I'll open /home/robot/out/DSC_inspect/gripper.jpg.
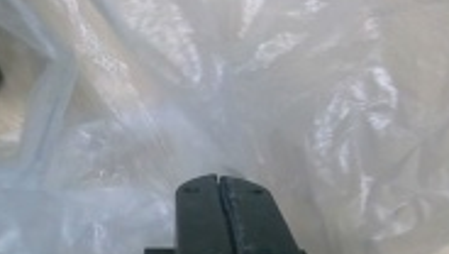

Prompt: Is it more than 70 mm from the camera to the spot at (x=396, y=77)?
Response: Yes

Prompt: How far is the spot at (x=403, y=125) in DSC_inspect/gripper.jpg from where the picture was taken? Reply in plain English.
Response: Depth: 125 mm.

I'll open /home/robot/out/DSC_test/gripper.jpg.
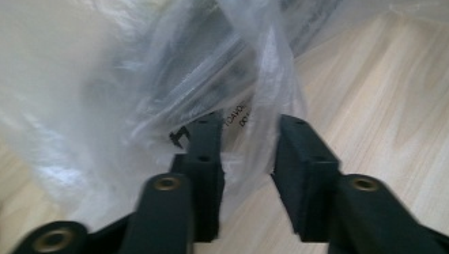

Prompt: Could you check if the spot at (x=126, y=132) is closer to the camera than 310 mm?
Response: Yes

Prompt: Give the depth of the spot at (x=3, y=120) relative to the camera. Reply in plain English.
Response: About 210 mm.

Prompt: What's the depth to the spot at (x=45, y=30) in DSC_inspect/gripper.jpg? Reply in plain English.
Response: Maybe 116 mm.

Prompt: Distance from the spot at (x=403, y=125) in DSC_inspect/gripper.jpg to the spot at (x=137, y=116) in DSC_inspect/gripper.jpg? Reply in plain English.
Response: It's about 60 mm.

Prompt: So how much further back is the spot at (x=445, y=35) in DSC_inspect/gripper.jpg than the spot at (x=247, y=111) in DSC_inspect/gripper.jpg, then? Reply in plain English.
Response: 33 mm.

